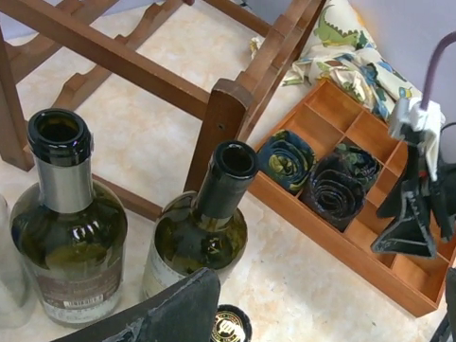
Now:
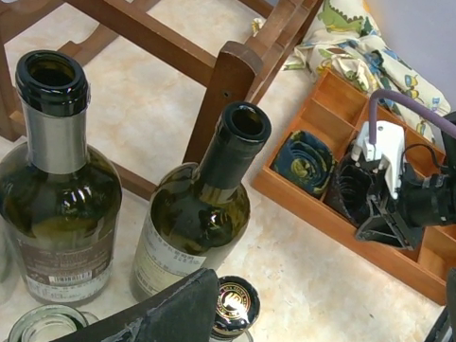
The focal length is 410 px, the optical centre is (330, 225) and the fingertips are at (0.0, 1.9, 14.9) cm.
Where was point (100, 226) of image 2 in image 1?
[109, 255]
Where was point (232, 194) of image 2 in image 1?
[228, 222]
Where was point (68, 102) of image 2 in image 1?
[74, 154]
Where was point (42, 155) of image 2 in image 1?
[52, 198]
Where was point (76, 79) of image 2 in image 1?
[80, 131]
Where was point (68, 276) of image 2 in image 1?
[81, 300]
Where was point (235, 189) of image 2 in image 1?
[230, 218]
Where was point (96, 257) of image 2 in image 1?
[106, 282]
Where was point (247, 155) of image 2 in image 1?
[239, 189]
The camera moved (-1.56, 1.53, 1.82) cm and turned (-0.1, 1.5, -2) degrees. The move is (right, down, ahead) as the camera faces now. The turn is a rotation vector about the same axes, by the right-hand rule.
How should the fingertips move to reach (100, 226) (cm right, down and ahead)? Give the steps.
Same point in image 1: (109, 255)
Lens distortion: small
With the camera's turn undone = (109, 255) rotated by (0.1, -1.5, 2) degrees = (94, 247)
Shift in y = 247 - 226 = 21 px
Pixels from centre = 247 - 225 = 22 px
Depth = (focal length · move down - pixels from centre · move ahead) / shift = (410 · 1.53 - 22 · 1.82) / 21 = (627.3 - 40.04) / 21 = 587.26 / 21 = 28.0 cm
Right of the camera = (x - centre x) · depth / focal length = (100 - 330) · 28.0 / 410 = -15.7 cm
Down from the camera = (y - centre y) · depth / focal length = (226 - 225) · 28.0 / 410 = 0.1 cm
From the fingertips = (right, down, depth) - fingertips = (-15.7, 0.1, 28.0) - (0.0, 1.9, 14.9) = (-15.7, -1.8, 13.1) cm
Would the fingertips close on that exact spot? no
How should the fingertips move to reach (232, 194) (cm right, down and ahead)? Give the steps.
Same point in image 1: (228, 222)
Lens distortion: small
With the camera's turn undone = (228, 222) rotated by (0.1, -1.5, 2) degrees = (217, 217)
Shift in y = 217 - 194 = 23 px
Pixels from centre = 217 - 225 = -8 px
Depth = (focal length · move down - pixels from centre · move ahead) / shift = (410 · 1.53 - (-8) · 1.82) / 23 = (627.3 - (-14.56)) / 23 = 641.86 / 23 = 27.9 cm
Right of the camera = (x - centre x) · depth / focal length = (232 - 330) · 27.9 / 410 = -6.7 cm
Down from the camera = (y - centre y) · depth / focal length = (194 - 225) · 27.9 / 410 = -2.1 cm
From the fingertips = (right, down, depth) - fingertips = (-6.7, -2.1, 27.9) - (0.0, 1.9, 14.9) = (-6.7, -4.0, 13.0) cm
Would the fingertips close on that exact spot? no
